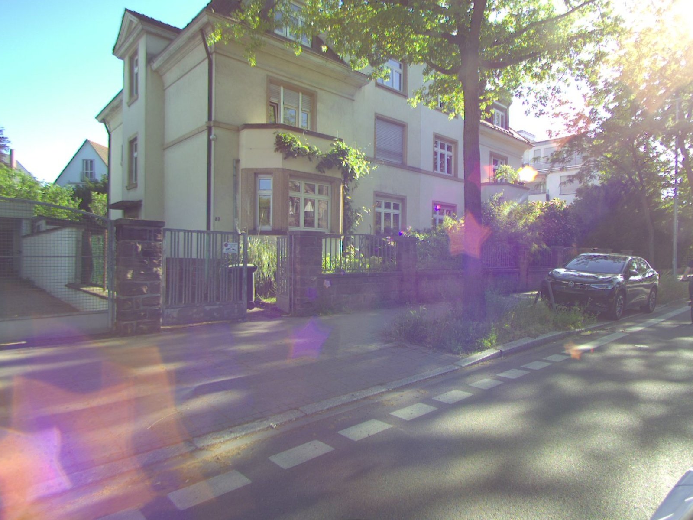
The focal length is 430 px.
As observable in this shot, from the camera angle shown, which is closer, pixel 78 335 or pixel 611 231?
pixel 78 335

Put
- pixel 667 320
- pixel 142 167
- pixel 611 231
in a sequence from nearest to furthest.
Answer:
1. pixel 667 320
2. pixel 142 167
3. pixel 611 231

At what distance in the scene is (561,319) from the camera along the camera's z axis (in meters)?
9.04

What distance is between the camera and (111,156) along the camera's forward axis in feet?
72.7

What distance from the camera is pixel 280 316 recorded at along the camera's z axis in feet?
29.9

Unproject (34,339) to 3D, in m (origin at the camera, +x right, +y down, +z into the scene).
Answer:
(-4.64, 1.13, 6.54)

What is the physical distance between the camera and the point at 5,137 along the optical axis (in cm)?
4097

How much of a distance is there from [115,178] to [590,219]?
27.2m

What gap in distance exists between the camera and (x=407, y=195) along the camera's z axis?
62.8 feet

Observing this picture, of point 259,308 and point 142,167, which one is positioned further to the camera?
point 142,167

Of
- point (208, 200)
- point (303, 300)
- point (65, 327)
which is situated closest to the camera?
point (65, 327)

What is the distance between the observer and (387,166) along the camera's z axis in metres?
18.3

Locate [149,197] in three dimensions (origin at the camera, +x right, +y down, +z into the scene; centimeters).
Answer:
(-727, -223, 1607)

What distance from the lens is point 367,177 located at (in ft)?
57.5

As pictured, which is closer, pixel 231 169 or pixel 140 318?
pixel 140 318

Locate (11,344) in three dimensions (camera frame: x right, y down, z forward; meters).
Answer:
(-4.73, 1.15, 6.21)

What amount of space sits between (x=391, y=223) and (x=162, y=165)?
9.44 metres

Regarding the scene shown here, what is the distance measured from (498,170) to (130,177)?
18.0 meters

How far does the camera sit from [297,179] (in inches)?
549

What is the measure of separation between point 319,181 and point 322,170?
1.25 feet

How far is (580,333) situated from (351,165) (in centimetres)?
890

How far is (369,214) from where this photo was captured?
1761cm

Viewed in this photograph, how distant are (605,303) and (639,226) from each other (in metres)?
19.2
